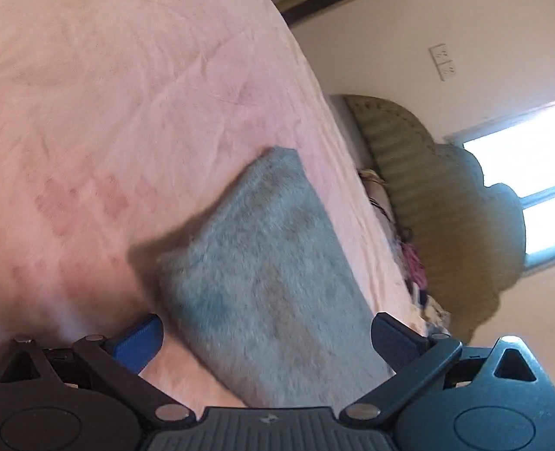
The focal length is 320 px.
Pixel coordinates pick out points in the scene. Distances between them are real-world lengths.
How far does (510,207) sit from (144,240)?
1.976 m

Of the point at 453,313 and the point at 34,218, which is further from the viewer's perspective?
the point at 453,313

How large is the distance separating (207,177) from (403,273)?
4.465ft

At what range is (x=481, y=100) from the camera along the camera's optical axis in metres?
1.343

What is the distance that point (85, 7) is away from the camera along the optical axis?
0.146 meters

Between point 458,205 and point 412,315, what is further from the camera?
point 458,205

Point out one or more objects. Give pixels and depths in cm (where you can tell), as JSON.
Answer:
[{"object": "folded grey garment", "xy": [267, 280]}, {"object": "olive headboard", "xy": [445, 210], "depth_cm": 165.3}, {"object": "pink bedspread", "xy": [77, 124], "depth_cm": 13.3}]

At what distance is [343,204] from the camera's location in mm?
557

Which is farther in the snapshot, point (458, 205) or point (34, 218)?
point (458, 205)

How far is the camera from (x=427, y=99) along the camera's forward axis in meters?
1.403

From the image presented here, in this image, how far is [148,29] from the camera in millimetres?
203

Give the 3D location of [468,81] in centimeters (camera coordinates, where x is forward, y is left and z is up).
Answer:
(130.9, -95.8, 72.8)

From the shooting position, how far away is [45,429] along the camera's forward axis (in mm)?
43

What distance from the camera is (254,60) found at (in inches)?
15.36

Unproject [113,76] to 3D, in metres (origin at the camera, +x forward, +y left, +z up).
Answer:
(0.162, 0.096, 0.090)

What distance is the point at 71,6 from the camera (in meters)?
0.136

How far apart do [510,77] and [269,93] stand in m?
1.593

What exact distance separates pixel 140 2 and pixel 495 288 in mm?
2348
